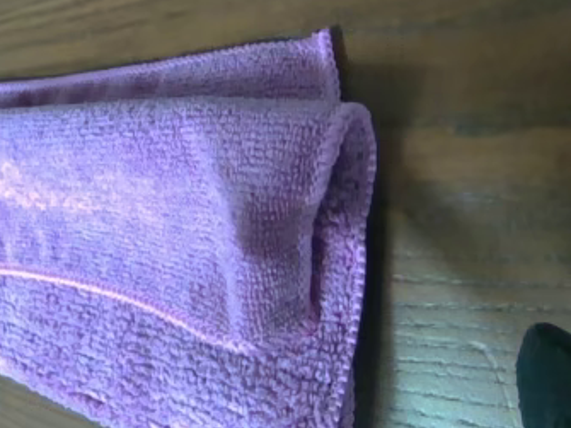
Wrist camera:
What distance along the pointing axis separates the jaws from the purple cloth near (104, 217)? A rough figure will do. 8 cm
teleop check: sideways distance from claw to the purple cloth near (104, 217)? A rough figure will do. 4 cm to the left
